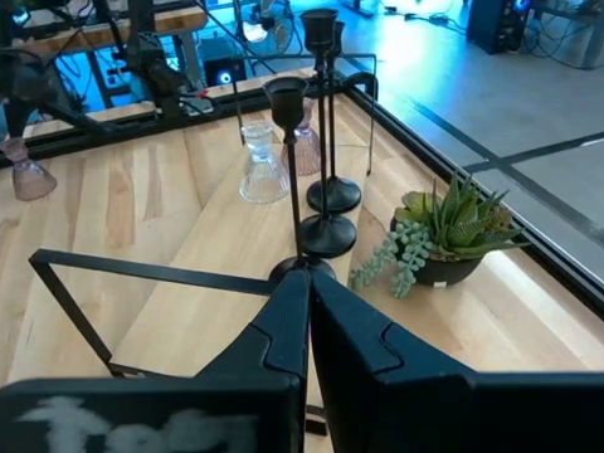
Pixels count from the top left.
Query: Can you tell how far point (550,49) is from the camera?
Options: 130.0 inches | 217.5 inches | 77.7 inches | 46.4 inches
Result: 130.0 inches
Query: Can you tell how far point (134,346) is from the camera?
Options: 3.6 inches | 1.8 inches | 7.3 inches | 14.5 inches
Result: 14.5 inches
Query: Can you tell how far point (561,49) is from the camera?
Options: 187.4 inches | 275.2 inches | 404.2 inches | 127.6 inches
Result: 127.6 inches
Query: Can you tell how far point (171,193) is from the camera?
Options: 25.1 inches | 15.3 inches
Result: 25.1 inches
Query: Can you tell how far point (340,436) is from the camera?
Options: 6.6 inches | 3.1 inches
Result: 3.1 inches
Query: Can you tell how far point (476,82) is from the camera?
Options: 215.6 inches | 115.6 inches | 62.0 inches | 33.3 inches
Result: 115.6 inches
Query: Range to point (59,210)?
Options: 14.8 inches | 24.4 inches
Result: 24.4 inches
